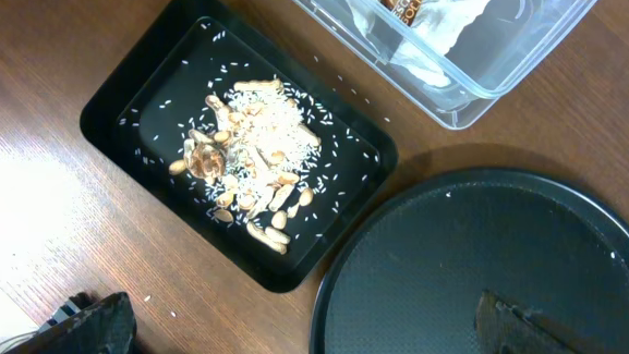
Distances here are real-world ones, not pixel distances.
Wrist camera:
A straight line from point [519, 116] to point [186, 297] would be four hundred five millimetres long.
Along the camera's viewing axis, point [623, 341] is three hundred sixty-six millimetres out.
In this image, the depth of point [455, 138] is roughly three hundred seventy-nine millimetres.
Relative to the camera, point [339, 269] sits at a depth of three hundred sixty-six millimetres.
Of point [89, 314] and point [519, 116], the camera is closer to point [89, 314].
